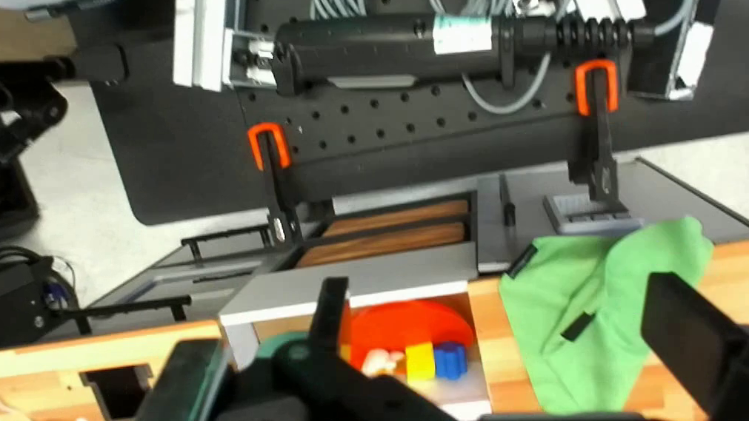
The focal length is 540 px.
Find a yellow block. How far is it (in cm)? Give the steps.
Pixel: (418, 354)
Edge pixels: (418, 344), (421, 380)
Size in pixels = sqrt((421 - 418)^2 + (380 - 344)^2) = 36 px
Actual size: about 4.9 cm
Depth = focal length * actual size / size in pixels = 540 * 4.9 / 36 = 73.5 cm
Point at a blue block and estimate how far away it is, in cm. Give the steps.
Pixel: (448, 351)
Edge pixels: (448, 342), (452, 379)
Size in pixels = sqrt((452 - 448)^2 + (379 - 342)^2) = 37 px
Actual size: about 5.0 cm
Depth = focal length * actual size / size in pixels = 540 * 5.0 / 37 = 73.0 cm
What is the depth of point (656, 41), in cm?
38.3
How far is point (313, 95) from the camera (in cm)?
44.9
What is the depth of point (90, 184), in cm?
136.3
